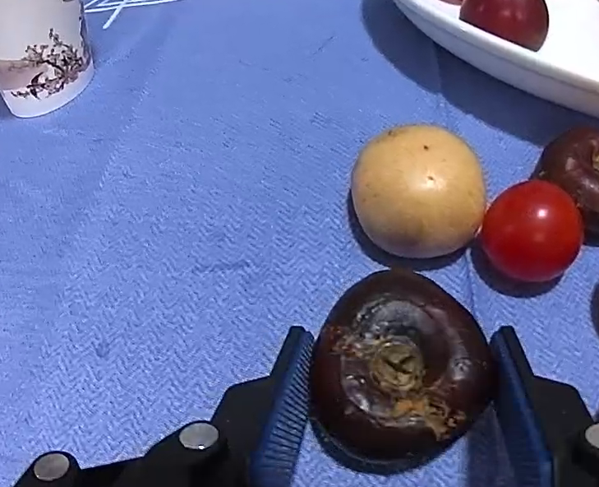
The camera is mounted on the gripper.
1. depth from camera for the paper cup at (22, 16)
183mm
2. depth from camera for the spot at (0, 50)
191mm
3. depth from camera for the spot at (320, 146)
189mm
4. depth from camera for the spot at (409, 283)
117mm
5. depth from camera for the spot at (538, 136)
183mm
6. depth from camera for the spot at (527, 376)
91mm
